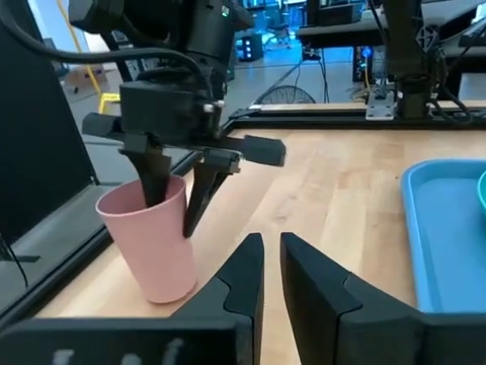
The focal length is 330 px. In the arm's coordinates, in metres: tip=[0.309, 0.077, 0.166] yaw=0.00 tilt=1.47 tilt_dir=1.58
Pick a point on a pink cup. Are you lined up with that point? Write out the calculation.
Pink cup: pixel (154, 243)
Spot straight below the gripper: below the picture
Error right in the picture ≈ -0.091 m
Error up in the picture ≈ 0.136 m
Picture right, in the arm's axes = (cos(yaw), sin(yaw)) = (cos(0.00), sin(0.00)) = (1.000, 0.000)
Picture up, in the arm's axes = (-sin(yaw), cos(yaw)) = (0.000, 1.000)
Move = error right × picture right + error up × picture up = -0.091 × (1.000, 0.000) + 0.136 × (0.000, 1.000) = (-0.091, 0.136) m
Target = tip + move = (0.309, 0.077) + (-0.091, 0.136) = (0.218, 0.213) m
Distance to move = √((-0.091)² + 0.136²) = 0.164 m
Lined up (within 0.02 m)? 0.164 ≥ 0.02, so no
